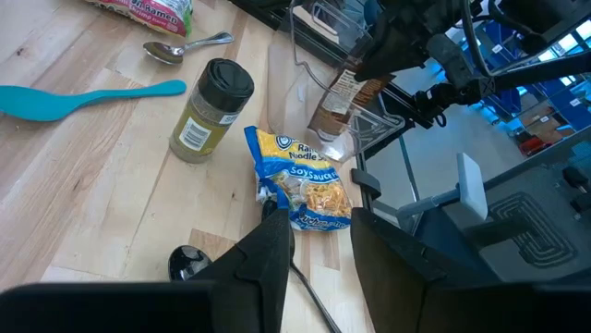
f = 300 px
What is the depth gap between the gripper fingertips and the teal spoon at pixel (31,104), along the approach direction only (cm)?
about 14.8 centimeters
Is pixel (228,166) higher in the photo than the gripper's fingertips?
yes
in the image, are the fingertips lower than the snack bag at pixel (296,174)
yes
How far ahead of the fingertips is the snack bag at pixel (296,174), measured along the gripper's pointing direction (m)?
about 0.215 meters
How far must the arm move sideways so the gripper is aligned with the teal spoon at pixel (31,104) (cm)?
22.8 centimeters left
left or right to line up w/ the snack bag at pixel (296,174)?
left
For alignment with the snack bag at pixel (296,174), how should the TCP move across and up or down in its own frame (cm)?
1.2 centimeters left, 6.3 centimeters down
